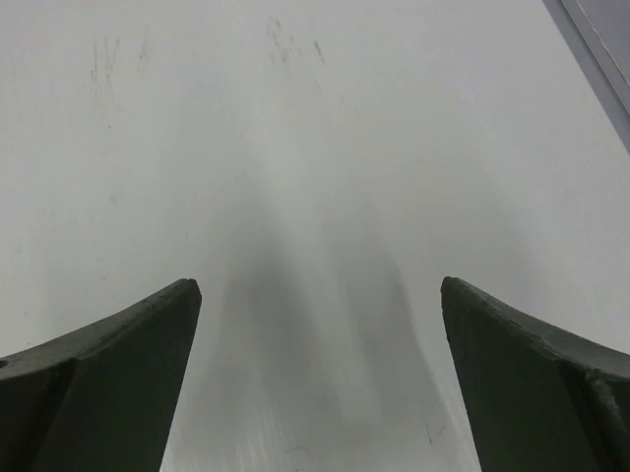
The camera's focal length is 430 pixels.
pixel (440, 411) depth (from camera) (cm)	17.3
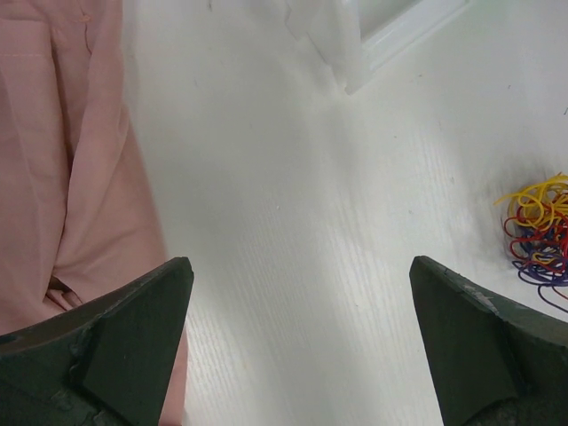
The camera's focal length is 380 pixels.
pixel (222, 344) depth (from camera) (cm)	26.8
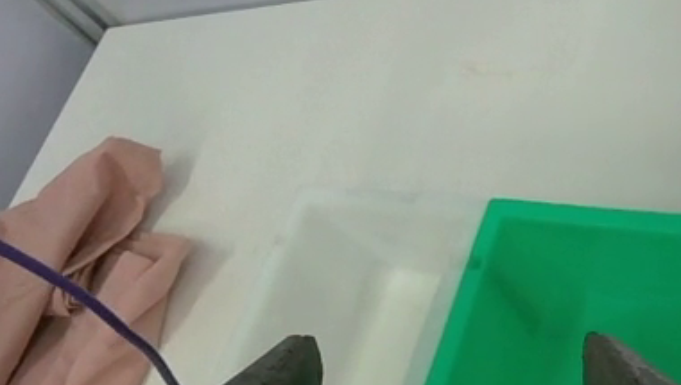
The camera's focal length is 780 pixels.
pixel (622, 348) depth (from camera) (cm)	12.5
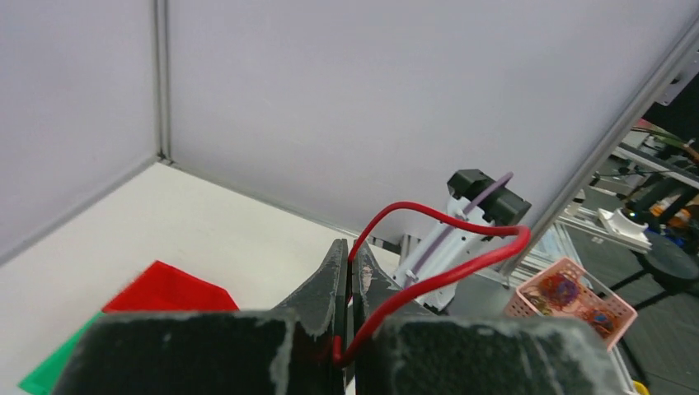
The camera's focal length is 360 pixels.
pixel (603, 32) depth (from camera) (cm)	66.5
